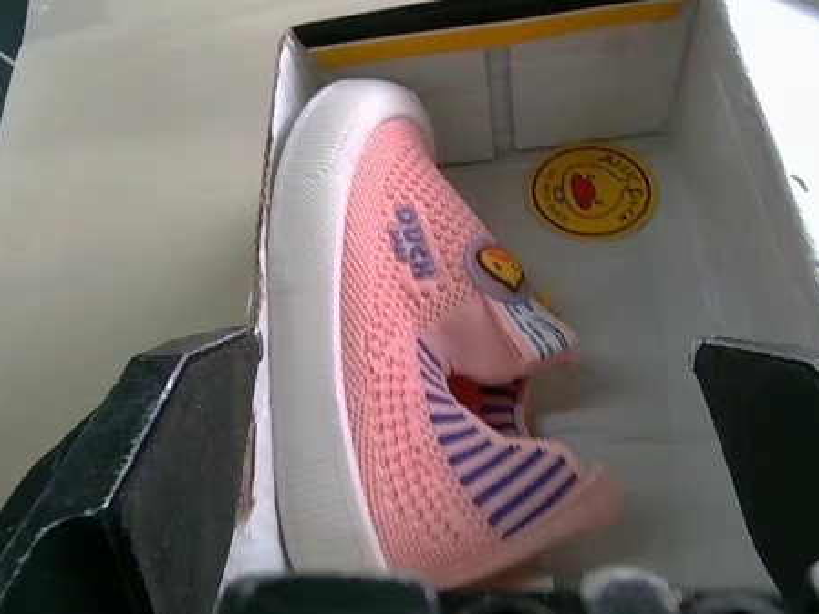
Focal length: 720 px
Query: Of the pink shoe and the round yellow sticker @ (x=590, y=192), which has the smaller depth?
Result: The pink shoe
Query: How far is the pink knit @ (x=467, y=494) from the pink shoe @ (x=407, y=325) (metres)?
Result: 0.047 m
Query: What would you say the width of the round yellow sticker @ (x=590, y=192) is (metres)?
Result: 0.045 m
